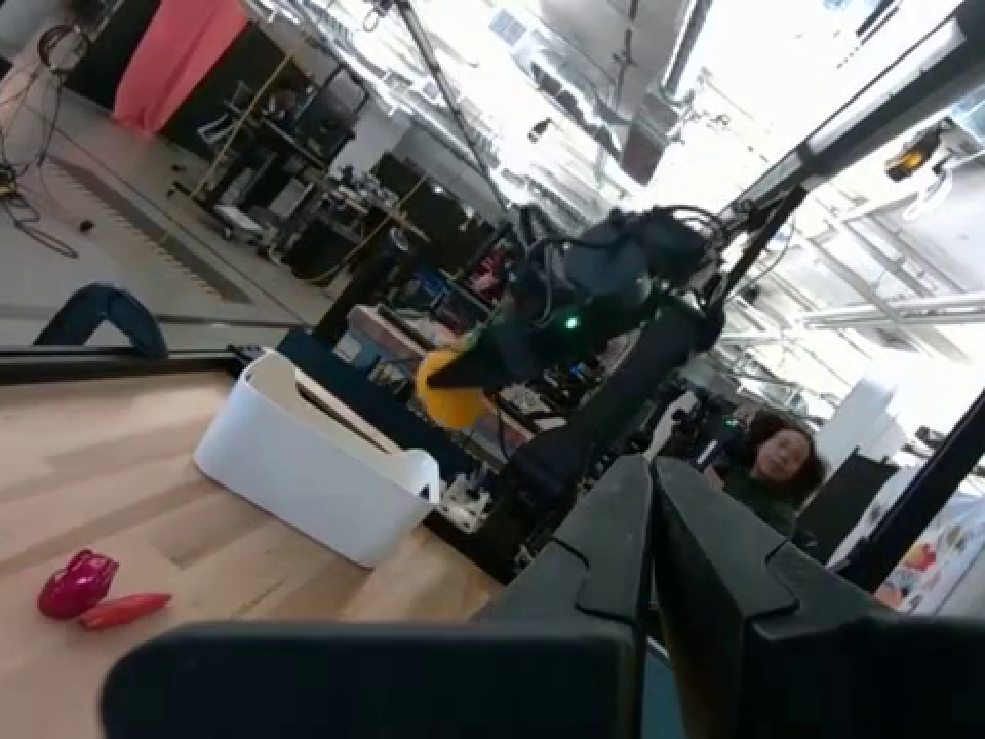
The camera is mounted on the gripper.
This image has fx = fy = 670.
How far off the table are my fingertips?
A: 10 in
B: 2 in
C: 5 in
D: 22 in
A
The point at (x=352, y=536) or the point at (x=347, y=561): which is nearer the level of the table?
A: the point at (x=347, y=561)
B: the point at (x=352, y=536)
A
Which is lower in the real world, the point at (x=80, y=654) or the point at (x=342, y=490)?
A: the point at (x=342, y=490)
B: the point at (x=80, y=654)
B
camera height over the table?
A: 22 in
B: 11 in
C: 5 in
B
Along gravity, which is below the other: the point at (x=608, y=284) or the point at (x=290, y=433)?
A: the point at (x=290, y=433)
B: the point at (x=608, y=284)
A
